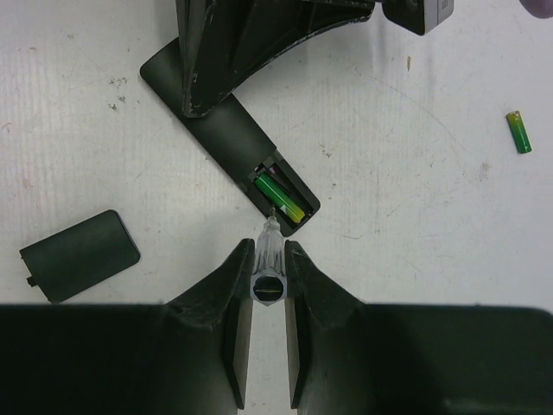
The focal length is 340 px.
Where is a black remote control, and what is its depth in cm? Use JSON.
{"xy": [226, 131], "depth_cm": 22.4}
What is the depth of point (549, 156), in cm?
36.0
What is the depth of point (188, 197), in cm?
23.0
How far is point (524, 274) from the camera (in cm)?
35.4
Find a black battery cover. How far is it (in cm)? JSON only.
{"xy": [79, 255], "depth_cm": 20.2}
